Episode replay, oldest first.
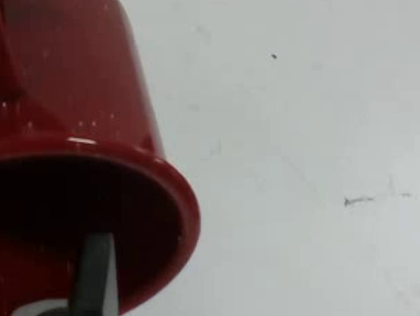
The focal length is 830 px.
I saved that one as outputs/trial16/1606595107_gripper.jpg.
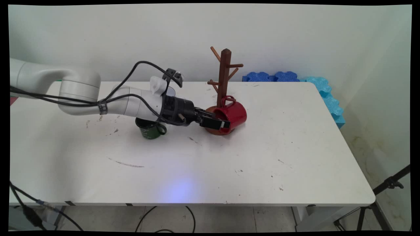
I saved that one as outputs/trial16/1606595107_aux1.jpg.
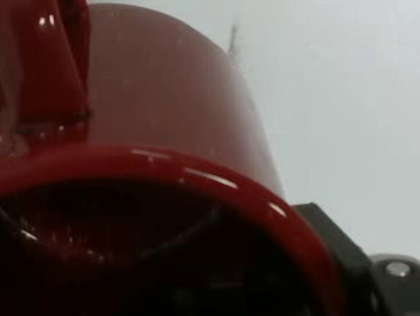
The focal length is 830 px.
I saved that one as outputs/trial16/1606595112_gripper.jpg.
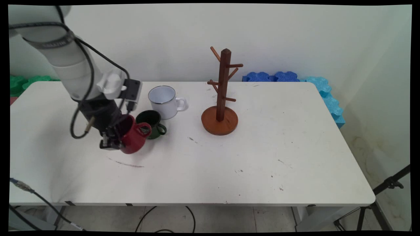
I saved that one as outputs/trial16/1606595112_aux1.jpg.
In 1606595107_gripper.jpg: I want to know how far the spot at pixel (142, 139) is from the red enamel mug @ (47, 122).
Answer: approximately 0.027 metres
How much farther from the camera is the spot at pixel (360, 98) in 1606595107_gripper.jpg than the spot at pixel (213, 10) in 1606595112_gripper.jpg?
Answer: 0.195 metres
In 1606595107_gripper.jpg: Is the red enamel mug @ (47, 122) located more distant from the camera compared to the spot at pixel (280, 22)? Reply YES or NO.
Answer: NO
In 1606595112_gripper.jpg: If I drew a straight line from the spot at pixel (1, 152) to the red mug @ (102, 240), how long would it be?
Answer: approximately 0.098 metres
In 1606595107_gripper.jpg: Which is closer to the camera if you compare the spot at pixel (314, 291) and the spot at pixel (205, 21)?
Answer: the spot at pixel (314, 291)
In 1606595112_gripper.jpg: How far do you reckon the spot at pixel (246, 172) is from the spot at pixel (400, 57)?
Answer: approximately 0.196 metres
